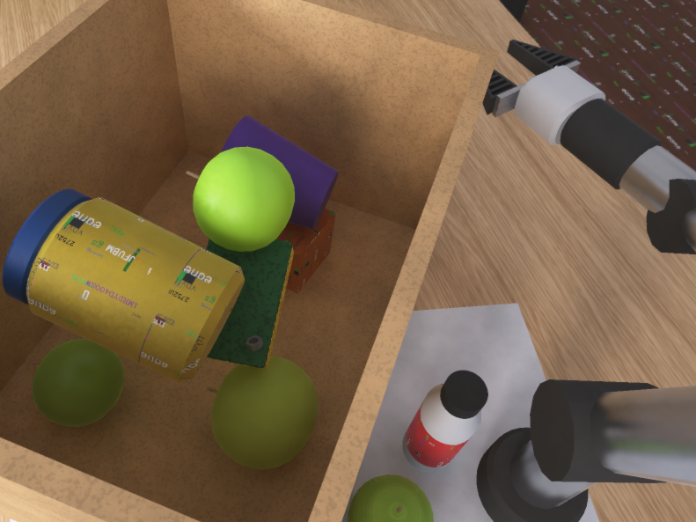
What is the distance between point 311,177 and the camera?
0.480m

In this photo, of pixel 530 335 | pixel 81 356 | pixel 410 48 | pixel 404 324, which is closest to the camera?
pixel 404 324

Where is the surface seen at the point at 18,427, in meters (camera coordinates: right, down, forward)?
(-0.259, 0.131, 0.453)

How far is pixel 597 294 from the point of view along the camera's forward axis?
1.974 ft

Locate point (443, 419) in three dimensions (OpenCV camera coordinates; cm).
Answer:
(6.7, 11.0, 40.1)

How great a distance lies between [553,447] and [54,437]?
37.1 centimetres

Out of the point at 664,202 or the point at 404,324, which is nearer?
the point at 404,324

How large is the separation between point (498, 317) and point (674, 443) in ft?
1.015

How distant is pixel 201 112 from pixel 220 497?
37.3 centimetres

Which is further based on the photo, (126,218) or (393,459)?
(393,459)

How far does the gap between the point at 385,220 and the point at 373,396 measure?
0.369 metres

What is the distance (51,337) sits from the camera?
500mm

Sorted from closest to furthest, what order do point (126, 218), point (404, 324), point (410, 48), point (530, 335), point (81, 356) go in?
point (404, 324), point (126, 218), point (81, 356), point (410, 48), point (530, 335)

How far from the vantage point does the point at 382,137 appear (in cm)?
54.1

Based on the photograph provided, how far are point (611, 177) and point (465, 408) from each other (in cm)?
26.5

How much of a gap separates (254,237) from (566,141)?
1.068 ft

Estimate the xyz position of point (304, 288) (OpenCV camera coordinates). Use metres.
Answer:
(-0.042, 0.027, 0.560)

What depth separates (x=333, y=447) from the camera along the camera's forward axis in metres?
0.473

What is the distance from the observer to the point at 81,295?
319 millimetres

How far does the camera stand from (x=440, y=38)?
0.453m

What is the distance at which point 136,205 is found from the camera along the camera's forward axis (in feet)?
1.897

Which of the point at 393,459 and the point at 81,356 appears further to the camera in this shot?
the point at 393,459

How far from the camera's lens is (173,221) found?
0.589 meters
